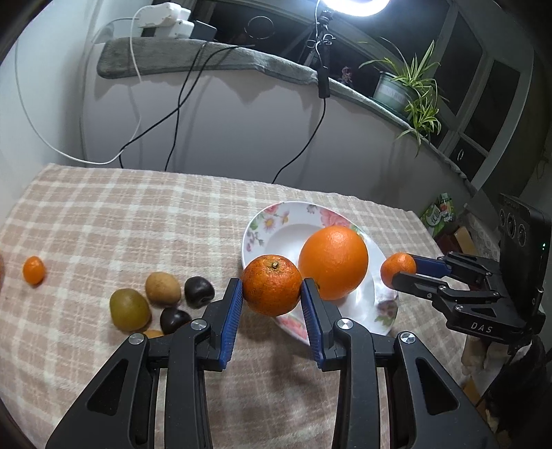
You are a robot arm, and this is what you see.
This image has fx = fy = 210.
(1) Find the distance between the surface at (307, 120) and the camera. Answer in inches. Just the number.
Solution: 16.2
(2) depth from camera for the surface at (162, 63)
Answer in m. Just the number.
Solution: 0.253
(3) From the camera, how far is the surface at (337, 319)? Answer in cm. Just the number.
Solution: 8.2
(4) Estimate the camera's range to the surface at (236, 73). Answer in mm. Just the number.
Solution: 310
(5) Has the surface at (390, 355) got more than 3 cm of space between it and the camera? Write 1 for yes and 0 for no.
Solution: 1
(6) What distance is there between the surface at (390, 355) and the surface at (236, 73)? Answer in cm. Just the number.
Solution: 43.3
